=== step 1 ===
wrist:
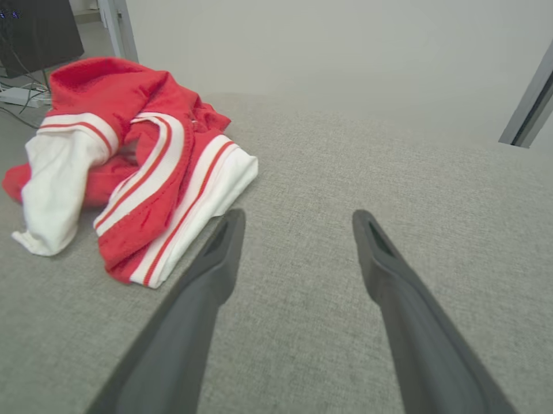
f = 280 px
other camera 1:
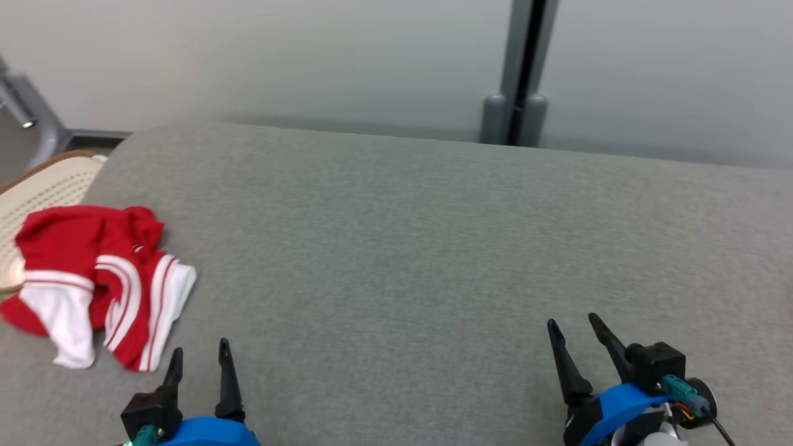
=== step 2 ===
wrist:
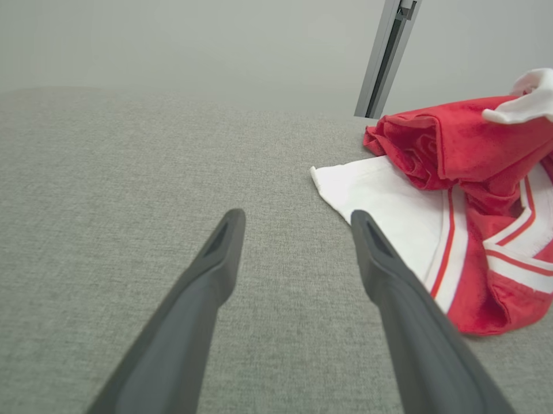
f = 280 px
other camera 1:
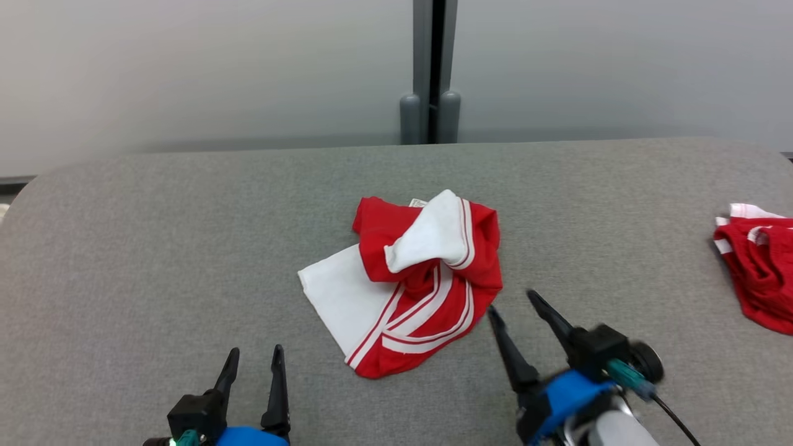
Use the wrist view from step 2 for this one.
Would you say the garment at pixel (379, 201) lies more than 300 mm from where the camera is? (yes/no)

No.

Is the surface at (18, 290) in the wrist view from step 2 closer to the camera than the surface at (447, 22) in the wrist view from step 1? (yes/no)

Yes.

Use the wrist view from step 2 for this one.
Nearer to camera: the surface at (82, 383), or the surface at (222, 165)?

surface at (82, 383)

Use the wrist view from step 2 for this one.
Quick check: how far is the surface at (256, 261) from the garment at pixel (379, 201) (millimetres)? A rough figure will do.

111

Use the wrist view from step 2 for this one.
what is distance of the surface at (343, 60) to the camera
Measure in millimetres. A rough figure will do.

593

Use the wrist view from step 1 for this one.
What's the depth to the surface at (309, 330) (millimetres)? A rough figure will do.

152

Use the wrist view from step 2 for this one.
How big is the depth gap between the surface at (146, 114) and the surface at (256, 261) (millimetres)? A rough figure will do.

143

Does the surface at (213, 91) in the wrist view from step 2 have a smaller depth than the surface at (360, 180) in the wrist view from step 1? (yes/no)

No.

